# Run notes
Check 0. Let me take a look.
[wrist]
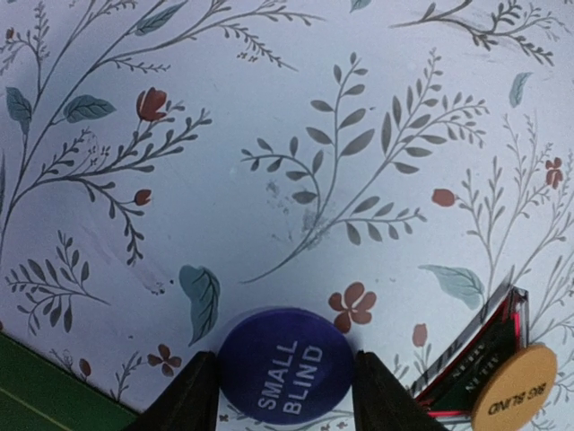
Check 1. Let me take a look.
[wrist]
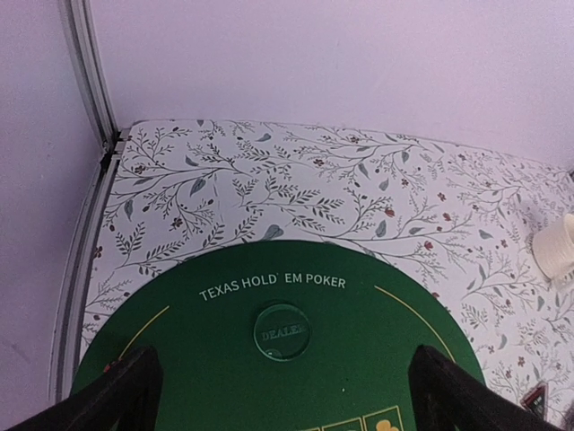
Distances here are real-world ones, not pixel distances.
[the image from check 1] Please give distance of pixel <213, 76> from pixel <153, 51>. 94 mm
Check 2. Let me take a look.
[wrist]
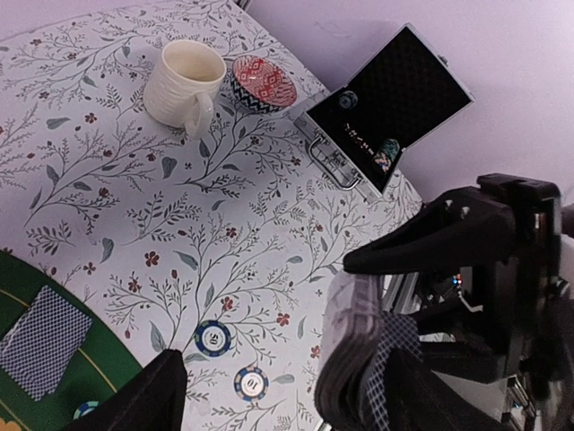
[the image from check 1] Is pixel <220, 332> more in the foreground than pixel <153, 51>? yep
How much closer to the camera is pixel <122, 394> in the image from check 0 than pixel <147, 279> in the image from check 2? 194 mm
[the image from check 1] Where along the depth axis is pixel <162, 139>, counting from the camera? 428 mm
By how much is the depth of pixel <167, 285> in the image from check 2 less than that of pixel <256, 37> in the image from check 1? 62 mm
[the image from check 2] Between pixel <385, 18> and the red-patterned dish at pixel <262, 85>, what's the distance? 323 mm
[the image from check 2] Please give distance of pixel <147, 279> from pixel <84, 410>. 148 mm
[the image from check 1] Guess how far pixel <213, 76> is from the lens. 402 mm
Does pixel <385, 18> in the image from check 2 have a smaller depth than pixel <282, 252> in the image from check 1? nope
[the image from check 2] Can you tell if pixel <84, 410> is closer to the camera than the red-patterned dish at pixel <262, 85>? yep
